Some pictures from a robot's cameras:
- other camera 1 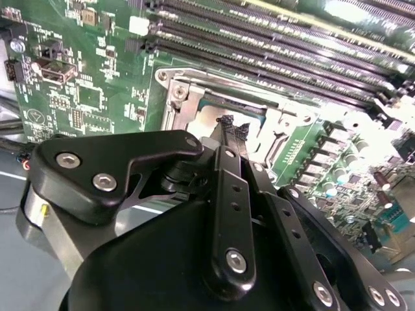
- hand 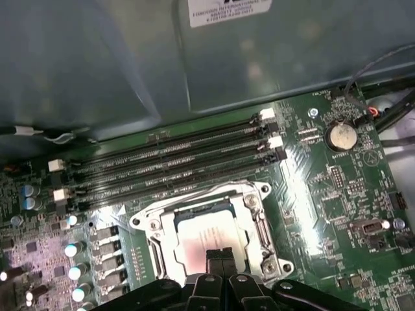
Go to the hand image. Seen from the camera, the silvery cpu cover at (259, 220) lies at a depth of 18 cm.
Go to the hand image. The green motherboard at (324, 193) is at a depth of 19 cm.
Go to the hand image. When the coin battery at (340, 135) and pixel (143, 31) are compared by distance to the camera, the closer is pixel (143, 31).
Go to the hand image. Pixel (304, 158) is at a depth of 19 cm.
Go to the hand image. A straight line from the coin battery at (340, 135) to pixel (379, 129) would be 5 cm long.
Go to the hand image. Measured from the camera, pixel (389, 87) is 21 cm away.
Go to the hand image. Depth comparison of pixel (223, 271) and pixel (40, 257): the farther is pixel (40, 257).
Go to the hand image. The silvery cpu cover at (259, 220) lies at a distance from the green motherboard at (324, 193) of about 5 cm.
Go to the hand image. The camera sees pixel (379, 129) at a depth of 20 cm.
